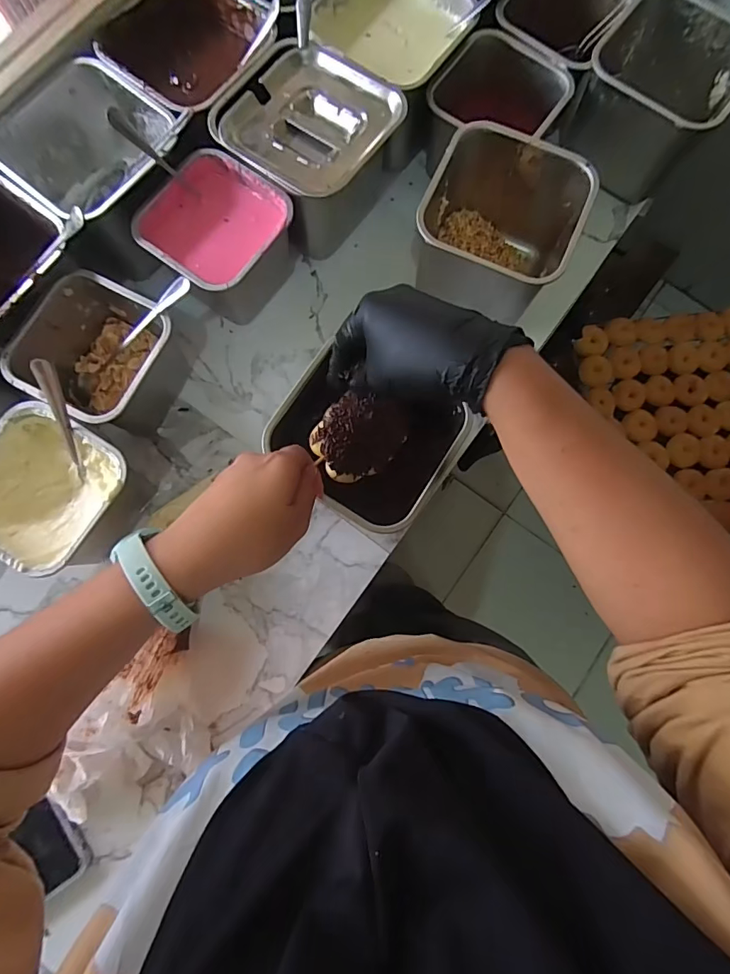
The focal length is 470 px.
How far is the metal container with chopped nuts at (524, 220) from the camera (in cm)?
46.8
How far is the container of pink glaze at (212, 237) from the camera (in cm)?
46.6
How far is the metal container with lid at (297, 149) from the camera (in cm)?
47.6
